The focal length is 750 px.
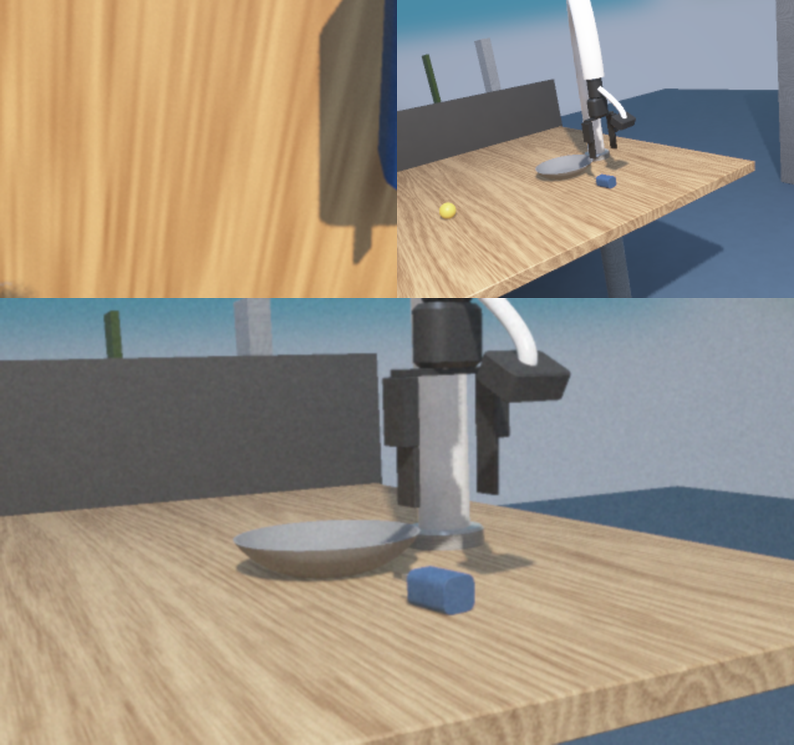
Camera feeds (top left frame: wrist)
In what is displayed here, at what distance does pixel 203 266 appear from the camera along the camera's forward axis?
0.20m

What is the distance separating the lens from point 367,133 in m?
0.18

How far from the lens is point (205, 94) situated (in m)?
0.18

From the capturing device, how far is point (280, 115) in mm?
182

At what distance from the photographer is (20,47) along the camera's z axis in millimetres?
182

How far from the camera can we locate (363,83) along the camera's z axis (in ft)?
0.58

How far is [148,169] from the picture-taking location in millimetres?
192

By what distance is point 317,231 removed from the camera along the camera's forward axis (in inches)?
7.68

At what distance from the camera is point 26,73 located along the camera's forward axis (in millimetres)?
185
